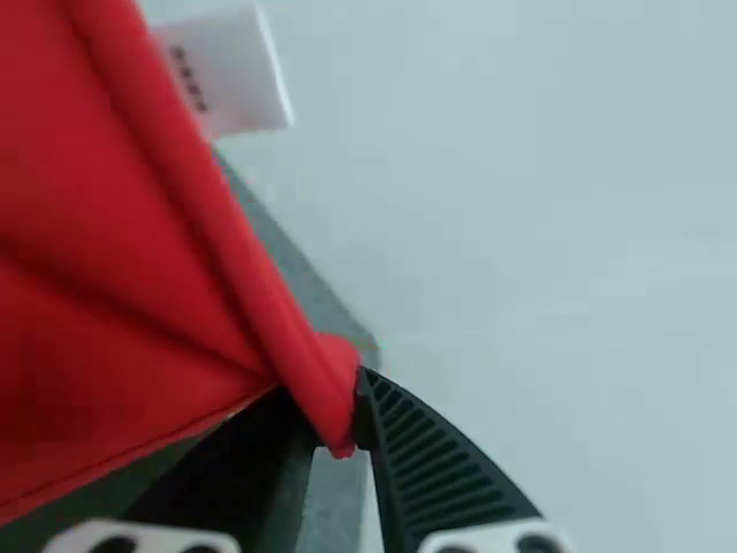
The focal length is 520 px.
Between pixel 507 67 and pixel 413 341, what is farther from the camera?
pixel 413 341

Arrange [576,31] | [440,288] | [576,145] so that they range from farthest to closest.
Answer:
[440,288]
[576,145]
[576,31]

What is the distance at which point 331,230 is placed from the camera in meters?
0.680

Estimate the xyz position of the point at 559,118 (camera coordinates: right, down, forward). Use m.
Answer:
(0.191, -0.170, 0.556)

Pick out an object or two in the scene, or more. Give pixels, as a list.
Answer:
- white label [225,69]

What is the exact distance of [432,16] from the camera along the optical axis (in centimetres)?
50.3

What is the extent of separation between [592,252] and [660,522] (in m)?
0.328

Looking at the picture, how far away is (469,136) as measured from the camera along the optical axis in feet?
1.892

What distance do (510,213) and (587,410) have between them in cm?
27.4

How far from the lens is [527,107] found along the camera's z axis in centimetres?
55.0

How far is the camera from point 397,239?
67.8cm

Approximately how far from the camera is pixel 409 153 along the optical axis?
59.7 cm

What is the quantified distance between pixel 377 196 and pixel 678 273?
1.292ft

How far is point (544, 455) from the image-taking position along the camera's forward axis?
0.681 metres

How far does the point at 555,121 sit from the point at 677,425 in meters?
0.389

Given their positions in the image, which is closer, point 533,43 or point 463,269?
point 533,43

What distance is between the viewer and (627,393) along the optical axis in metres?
0.655

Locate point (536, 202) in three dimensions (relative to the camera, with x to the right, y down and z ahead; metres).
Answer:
(0.188, -0.090, 0.624)
